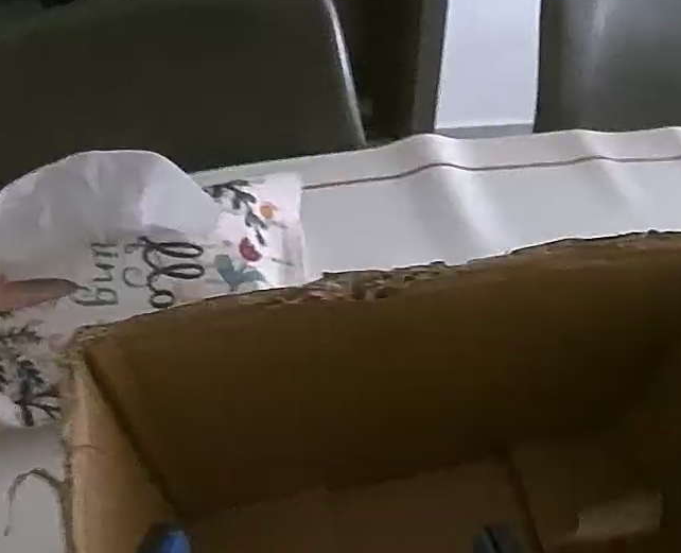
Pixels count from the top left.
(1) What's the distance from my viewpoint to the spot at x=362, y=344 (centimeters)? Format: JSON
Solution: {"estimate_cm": 20.0}
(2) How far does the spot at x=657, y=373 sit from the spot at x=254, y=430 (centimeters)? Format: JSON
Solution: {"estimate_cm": 17.7}
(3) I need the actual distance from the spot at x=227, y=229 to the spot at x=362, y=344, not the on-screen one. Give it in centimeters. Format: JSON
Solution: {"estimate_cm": 14.7}
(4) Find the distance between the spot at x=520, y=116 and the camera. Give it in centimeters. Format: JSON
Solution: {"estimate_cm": 153.5}
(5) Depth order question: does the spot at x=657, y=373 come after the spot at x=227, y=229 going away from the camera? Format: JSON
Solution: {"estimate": false}
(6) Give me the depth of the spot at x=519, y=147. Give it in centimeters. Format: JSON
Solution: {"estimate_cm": 46.5}
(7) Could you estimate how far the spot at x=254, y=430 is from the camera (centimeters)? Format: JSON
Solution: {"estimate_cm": 22.6}
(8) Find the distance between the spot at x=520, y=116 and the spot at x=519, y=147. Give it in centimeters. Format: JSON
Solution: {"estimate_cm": 115.4}
